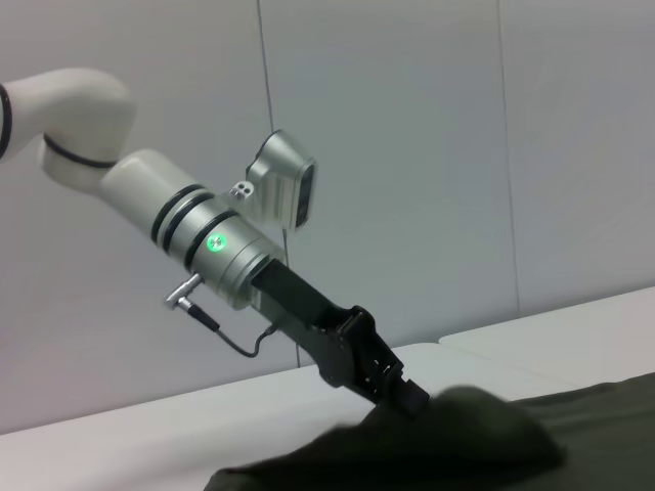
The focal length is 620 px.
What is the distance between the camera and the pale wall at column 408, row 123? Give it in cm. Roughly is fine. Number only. 90
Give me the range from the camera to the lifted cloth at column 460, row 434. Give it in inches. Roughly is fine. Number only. 19
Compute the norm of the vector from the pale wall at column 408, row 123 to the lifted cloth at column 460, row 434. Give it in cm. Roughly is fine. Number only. 52
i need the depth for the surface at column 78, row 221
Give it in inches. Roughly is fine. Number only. 29
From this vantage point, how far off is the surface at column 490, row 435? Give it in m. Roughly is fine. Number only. 0.49
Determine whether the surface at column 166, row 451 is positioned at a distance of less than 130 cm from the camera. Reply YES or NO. YES
